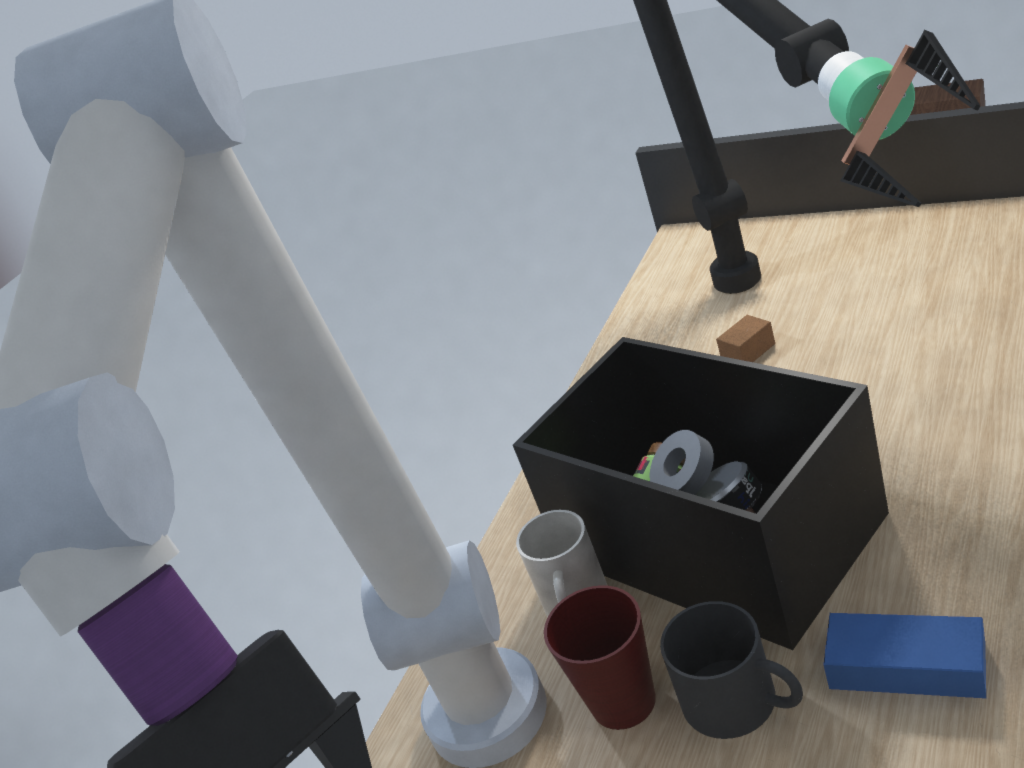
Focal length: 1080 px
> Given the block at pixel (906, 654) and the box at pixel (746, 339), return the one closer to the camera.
the block
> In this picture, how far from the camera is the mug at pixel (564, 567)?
42.3 inches
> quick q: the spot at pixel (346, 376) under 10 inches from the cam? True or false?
false
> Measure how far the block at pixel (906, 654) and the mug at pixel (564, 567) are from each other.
12.8 inches
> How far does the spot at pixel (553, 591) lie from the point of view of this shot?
43.1 inches
